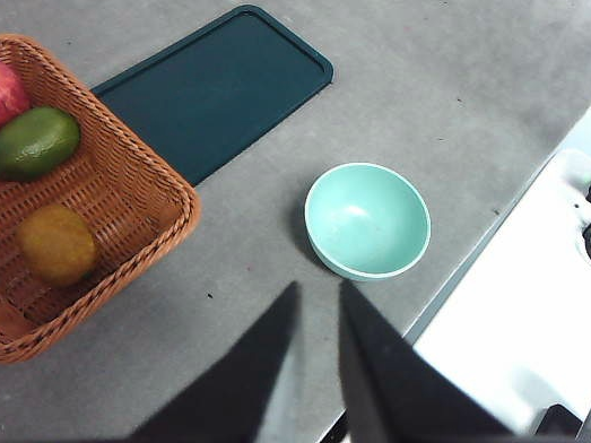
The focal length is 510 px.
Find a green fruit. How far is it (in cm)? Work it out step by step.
Pixel: (33, 142)
Edges: (15, 119), (51, 171)
Apparent size = sqrt((51 - 15)**2 + (171 - 119)**2) = 63 px
Actual size ~ 5.4 cm
Depth = focal length * actual size / apparent size = 510 * 5.4 / 63 = 43.7 cm
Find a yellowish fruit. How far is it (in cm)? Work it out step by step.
Pixel: (58, 244)
Edges: (37, 211), (79, 280)
Apparent size = sqrt((79 - 37)**2 + (280 - 211)**2) = 81 px
Actual size ~ 6.7 cm
Depth = focal length * actual size / apparent size = 510 * 6.7 / 81 = 42.2 cm
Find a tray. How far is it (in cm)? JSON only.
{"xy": [216, 87], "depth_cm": 59.6}
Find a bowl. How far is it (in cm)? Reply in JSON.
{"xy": [367, 220], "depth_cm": 53.4}
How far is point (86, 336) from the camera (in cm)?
43.4
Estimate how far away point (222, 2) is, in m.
0.68
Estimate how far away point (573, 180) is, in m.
0.61
